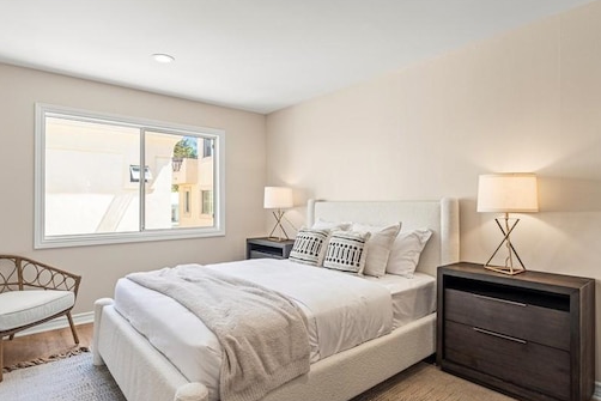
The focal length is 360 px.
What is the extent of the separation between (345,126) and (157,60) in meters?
1.95

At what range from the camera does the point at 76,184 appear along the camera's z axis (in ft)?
12.4

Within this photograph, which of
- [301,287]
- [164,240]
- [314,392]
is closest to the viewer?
[314,392]

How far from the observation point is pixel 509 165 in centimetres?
268

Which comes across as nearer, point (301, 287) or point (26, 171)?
point (301, 287)

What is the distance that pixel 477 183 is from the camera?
2874 millimetres

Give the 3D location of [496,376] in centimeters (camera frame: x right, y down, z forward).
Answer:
(125, 112, 233)

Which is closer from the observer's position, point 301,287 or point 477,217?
point 301,287

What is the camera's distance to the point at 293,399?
1831mm

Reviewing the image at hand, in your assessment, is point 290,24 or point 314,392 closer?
point 314,392

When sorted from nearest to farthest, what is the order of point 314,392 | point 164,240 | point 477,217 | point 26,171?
1. point 314,392
2. point 477,217
3. point 26,171
4. point 164,240

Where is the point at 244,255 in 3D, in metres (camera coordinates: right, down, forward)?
(-0.75, 0.75, 4.94)

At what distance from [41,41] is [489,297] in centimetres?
373

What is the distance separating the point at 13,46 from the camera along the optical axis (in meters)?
2.88

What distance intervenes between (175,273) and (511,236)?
2459 millimetres

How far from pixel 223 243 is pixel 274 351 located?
10.1ft

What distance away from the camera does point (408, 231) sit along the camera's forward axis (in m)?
3.17

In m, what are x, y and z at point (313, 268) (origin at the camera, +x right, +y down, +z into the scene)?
(0.10, 0.57, 3.03)

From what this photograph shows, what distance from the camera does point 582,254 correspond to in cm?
233

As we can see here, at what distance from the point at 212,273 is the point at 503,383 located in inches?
80.2

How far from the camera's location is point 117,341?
7.40ft

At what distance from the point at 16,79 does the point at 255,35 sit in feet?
7.60

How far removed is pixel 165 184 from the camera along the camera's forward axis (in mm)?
4399
